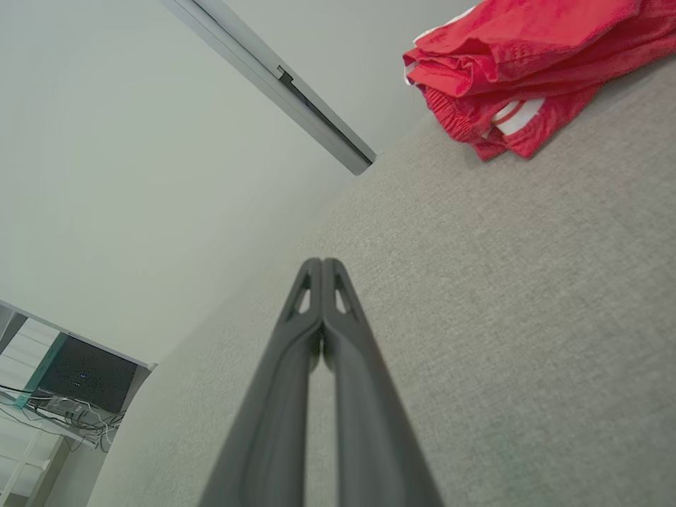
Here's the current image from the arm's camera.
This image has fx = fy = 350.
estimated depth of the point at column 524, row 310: 18.0 cm
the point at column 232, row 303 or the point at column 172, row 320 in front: the point at column 232, row 303
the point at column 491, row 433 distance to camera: 16.3 cm
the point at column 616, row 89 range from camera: 21.2 cm
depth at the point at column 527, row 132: 22.4 cm
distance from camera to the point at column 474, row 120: 23.5 cm
